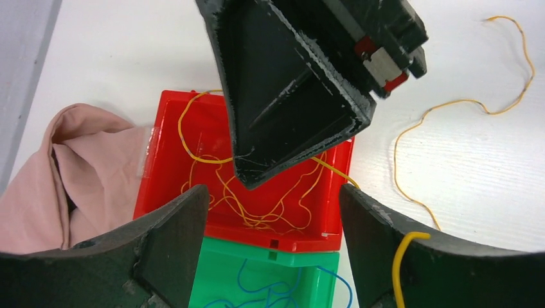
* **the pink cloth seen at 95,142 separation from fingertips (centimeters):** 22.5
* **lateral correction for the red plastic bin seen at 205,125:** left
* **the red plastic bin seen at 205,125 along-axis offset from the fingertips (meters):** 0.137
